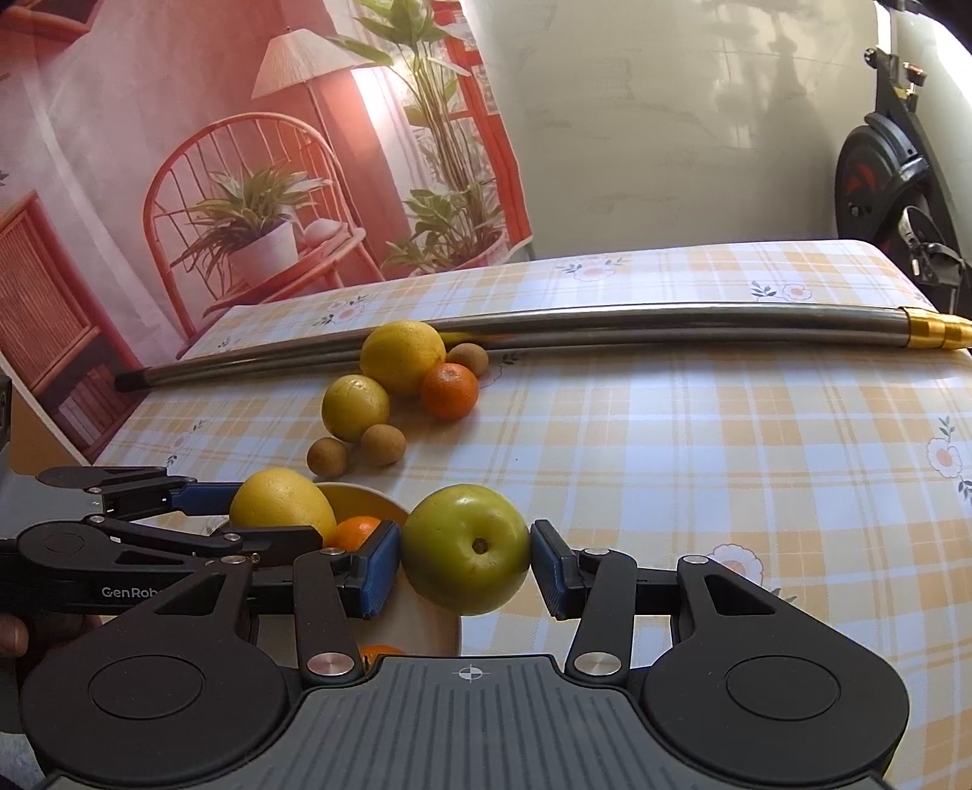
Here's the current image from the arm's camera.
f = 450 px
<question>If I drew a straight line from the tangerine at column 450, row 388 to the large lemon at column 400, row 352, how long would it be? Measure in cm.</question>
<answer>4.5 cm</answer>
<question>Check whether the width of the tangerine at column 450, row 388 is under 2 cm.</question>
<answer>nope</answer>
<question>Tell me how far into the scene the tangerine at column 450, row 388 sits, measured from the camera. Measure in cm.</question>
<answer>28.5 cm</answer>
